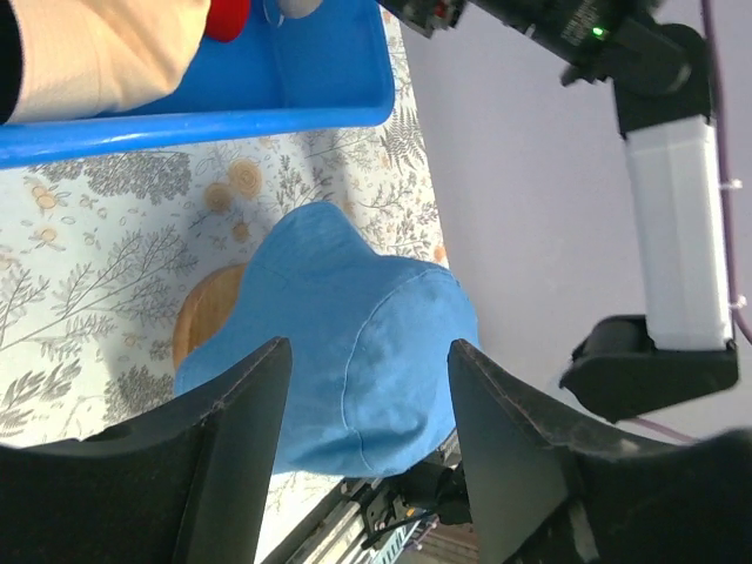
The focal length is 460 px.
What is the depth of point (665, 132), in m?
0.32
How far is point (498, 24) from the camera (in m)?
0.67
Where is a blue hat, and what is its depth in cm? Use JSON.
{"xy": [371, 322], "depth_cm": 27.6}
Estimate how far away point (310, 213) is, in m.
0.36
